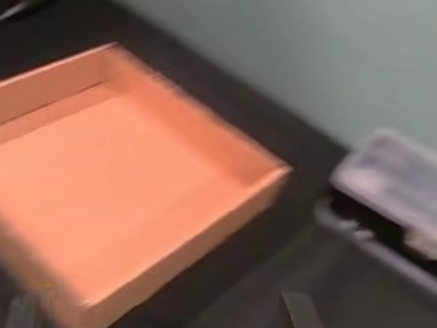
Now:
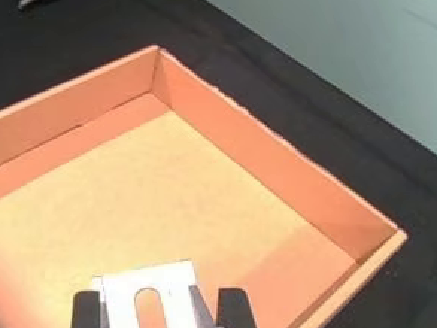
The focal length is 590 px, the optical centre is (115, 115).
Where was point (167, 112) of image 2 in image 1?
[116, 96]
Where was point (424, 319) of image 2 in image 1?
[302, 233]
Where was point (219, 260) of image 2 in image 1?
[155, 192]
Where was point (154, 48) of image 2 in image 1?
[106, 46]
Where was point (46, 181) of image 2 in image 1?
[25, 140]
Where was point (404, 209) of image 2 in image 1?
[295, 164]
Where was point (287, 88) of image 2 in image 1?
[211, 81]
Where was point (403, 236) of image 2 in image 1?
[283, 170]
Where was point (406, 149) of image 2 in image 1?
[300, 125]
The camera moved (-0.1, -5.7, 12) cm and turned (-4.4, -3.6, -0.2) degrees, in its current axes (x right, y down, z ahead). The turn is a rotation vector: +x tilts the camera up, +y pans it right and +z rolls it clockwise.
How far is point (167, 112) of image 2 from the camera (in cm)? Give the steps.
Match in image 1: (116, 96)
Lens distortion: small
Corrected for the turn = (116, 96) rotated by (4.4, 3.6, 0.2) degrees = (153, 50)
Parallax in y = 50 - 112 = -62 px
Pixels from centre = 50 - 115 = -65 px
Depth = (focal length * move down - pixels from centre * move ahead) / parallax = (590 * (-5.7) - (-65) * 12) / (-62) = (-3363 - (-780)) / (-62) = -2583 / (-62) = 41.7 cm
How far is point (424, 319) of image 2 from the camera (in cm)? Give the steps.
Match in image 1: (302, 233)
Lens distortion: small
Corrected for the turn = (302, 233) rotated by (4.4, 3.6, 0.2) degrees = (341, 189)
Parallax in y = 189 - 319 = -130 px
Pixels from centre = 189 - 115 = 74 px
Depth = (focal length * move down - pixels from centre * move ahead) / parallax = (590 * (-5.7) - 74 * 12) / (-130) = (-3363 - 888) / (-130) = -4251 / (-130) = 32.7 cm
